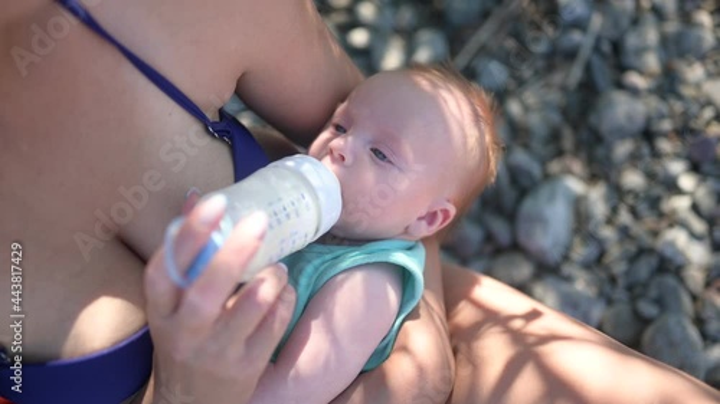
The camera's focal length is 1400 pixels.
Prompt: Tell me the depth offset from the mint green baby outfit @ (349, 258) to the gray stone @ (547, 219).
Response: 392 mm

Prompt: How far off is the baby @ (379, 222) from the gray stone @ (547, 219)?
Response: 410 mm

Prompt: how about the baby @ (379, 222), is it farther than 2000 mm from the camera
Return a boolean.
Response: false

Prompt: which one closer to camera, the point at (595, 25) or the baby bottle @ (284, 207)?
Response: the baby bottle @ (284, 207)

Prompt: The point at (275, 114) nearer to the lens than the point at (658, 309)? Return a boolean.
Response: true

Prompt: The point at (128, 147): less than 500 mm from camera? Return a boolean.
Response: false

